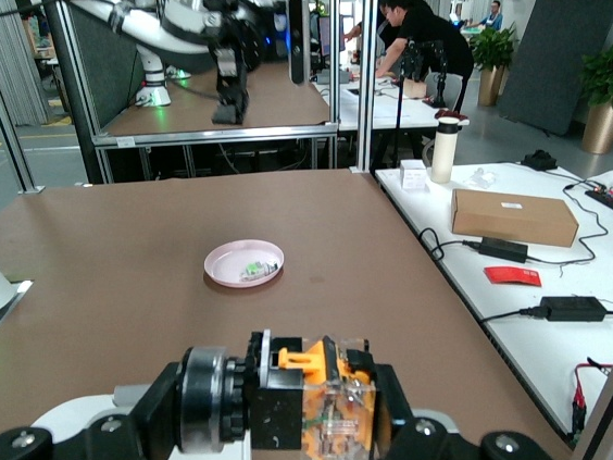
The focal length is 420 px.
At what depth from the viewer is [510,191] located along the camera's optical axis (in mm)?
1333

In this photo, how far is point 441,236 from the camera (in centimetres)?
108.8

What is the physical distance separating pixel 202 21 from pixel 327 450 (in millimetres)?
548

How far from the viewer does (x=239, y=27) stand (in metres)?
0.541

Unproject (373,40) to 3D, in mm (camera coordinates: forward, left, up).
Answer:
(1319, -211, 597)

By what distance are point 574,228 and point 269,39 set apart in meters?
0.874

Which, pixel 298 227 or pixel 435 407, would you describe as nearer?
pixel 435 407

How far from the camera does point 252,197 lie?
1330mm

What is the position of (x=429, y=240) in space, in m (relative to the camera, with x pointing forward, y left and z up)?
(1.074, -0.316, -0.028)

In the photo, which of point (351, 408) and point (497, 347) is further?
point (497, 347)

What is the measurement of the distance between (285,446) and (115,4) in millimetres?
627

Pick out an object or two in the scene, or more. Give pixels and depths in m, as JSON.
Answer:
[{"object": "switch", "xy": [320, 403], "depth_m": 0.140}]

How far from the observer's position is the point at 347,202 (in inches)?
50.49

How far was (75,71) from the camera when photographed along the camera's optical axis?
169.3 centimetres

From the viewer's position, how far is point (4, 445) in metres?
0.103

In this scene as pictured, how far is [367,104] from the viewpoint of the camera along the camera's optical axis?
141.1 cm

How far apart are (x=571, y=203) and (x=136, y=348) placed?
124.1 cm

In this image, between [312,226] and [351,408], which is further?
[312,226]
